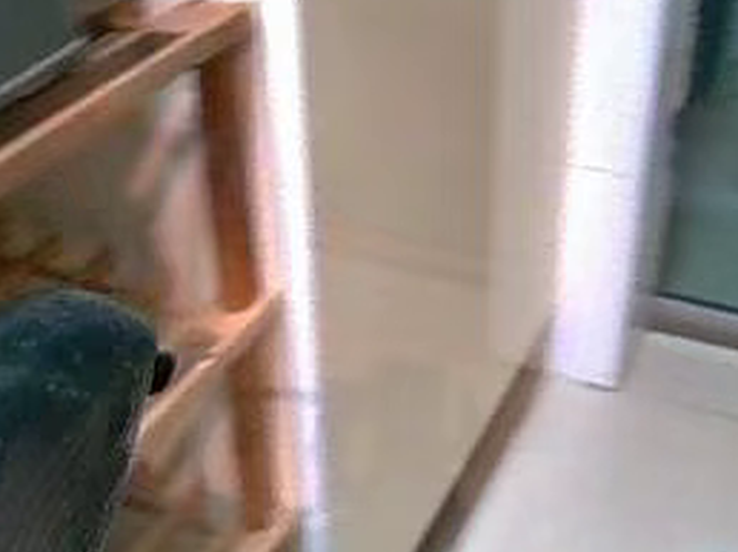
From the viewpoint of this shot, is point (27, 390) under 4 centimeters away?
No
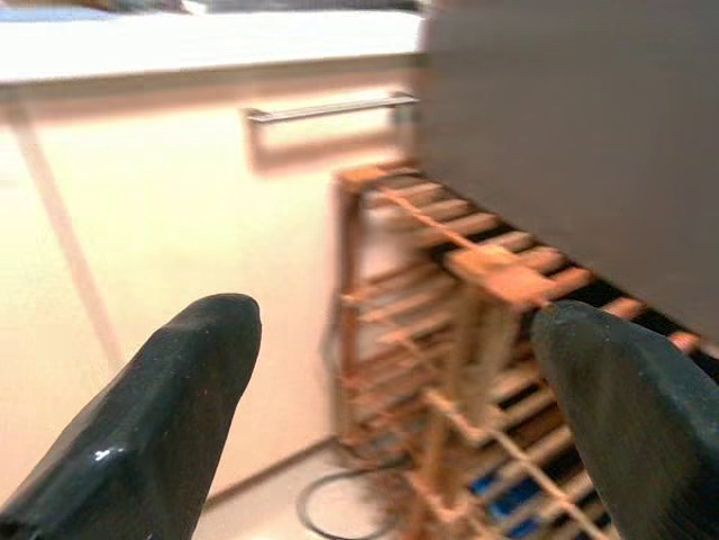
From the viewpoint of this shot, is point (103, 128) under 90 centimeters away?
Yes
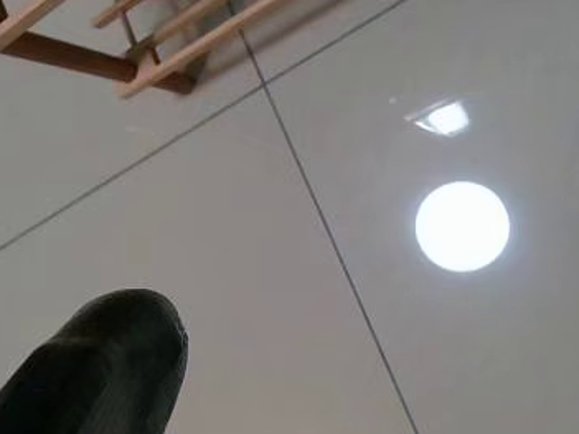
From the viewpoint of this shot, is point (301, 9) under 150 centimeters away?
Yes
